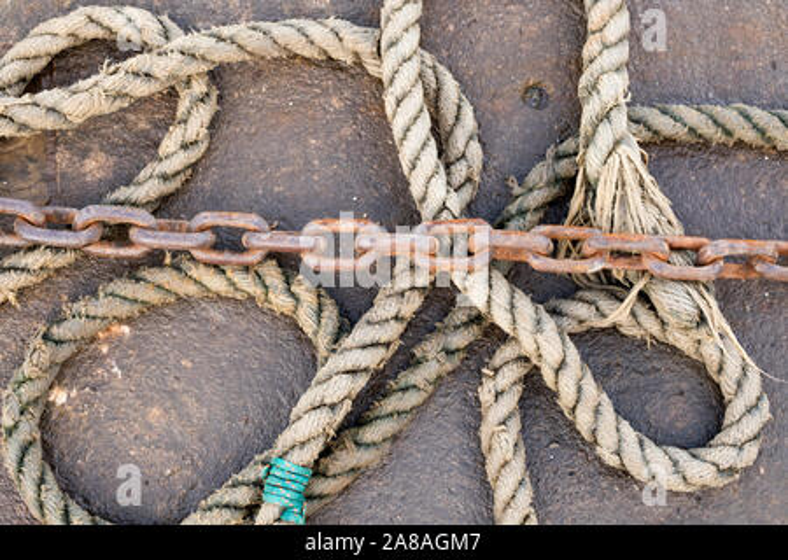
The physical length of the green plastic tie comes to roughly 1.9 inches.
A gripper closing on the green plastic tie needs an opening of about 1.3 inches.
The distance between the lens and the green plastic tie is 31.8 inches.
